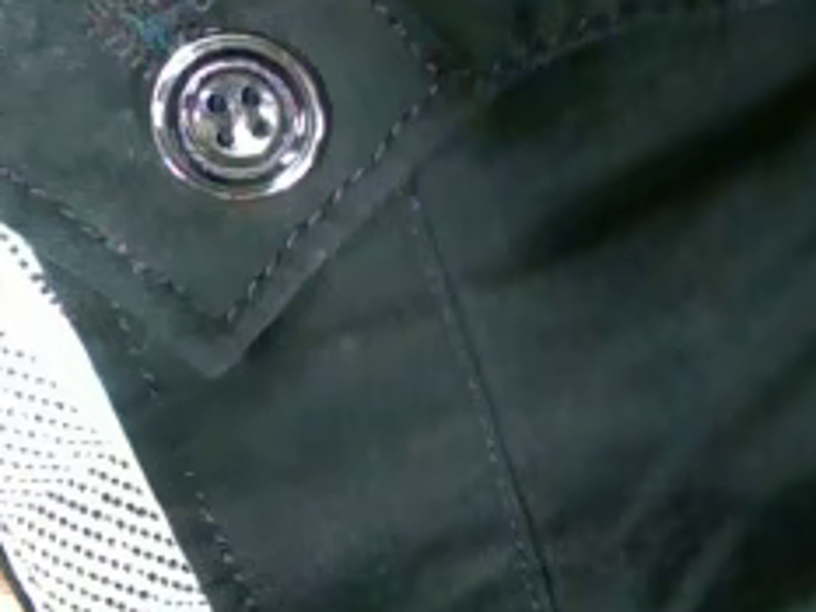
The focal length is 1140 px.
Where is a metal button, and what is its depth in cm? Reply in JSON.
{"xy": [239, 117], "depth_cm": 11.0}
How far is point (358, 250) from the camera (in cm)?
12.3
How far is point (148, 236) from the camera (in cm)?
11.2
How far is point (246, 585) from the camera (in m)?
0.135
